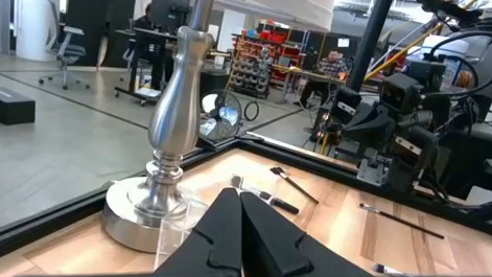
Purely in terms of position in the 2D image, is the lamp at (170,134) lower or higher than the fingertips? The lamp at (170,134) is higher in the 2D image.
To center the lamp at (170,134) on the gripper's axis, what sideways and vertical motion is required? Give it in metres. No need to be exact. The in-plane displacement from the gripper axis to the lamp at (170,134) amounts to 0.06 m to the left and 0.06 m down.
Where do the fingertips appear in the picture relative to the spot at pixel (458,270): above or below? The fingertips appear above the spot at pixel (458,270) in the picture.
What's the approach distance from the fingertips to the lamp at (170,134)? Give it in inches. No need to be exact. Along the gripper's pointing direction, the lamp at (170,134) lies ahead of the fingertips by 11 in.
